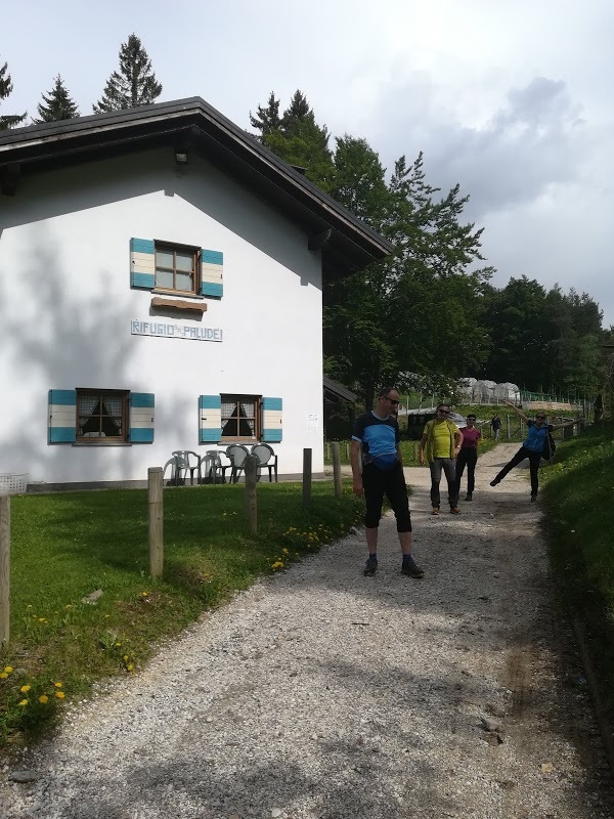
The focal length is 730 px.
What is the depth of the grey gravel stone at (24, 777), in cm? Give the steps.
Opposite edges: (8, 777), (37, 777)
Physical size ≈ 13.6 cm
Apparent size = 37 − 8 = 29 px
Depth = focal length × physical size ÷ apparent size = 730 × 13.6 ÷ 29 = 342.3 cm
